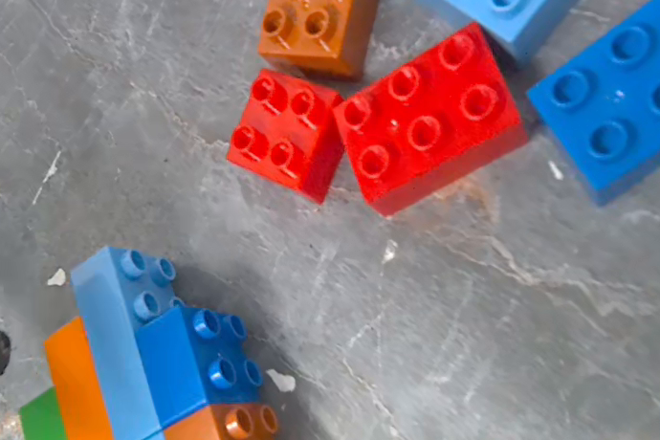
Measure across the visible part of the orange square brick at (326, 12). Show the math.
True span ≈ 3.5 cm
Endpoints: (269, 0), (372, 23)
Span in pixels = √((372 − 269)² + (23 − 0)²) = 106 px
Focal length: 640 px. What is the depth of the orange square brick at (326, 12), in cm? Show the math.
Distance from the camera = focal length × true span ÷ span in pixels = 640 × 3.5 ÷ 106 = 21.1 cm
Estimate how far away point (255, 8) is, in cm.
24.3
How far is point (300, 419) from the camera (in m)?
0.212
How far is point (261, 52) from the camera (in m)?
0.217
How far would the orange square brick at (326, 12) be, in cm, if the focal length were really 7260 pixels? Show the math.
Distance from the camera = focal length × true span ÷ span in pixels = 7260 × 3.5 ÷ 106 = 239.7 cm
